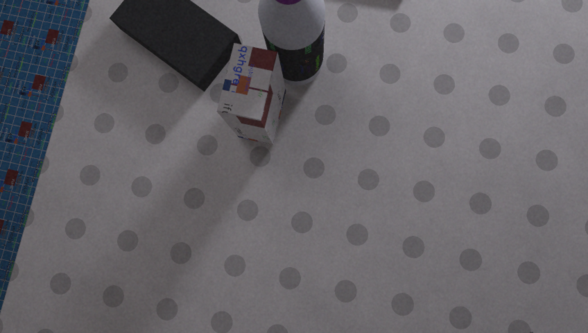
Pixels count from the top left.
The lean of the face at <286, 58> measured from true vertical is 0°.
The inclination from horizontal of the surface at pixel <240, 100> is 0°.
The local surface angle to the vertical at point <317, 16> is 24°.
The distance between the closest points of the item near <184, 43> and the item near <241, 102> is 36 millimetres.
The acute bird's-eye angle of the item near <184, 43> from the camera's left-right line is 37°.
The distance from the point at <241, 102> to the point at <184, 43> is 144 millimetres.
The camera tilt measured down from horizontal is 82°.
